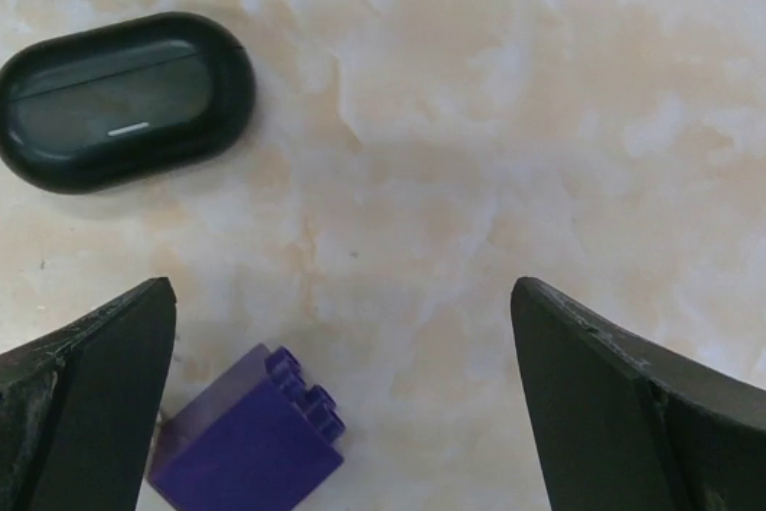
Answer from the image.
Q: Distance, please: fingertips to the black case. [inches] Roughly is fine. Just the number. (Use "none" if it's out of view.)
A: 3
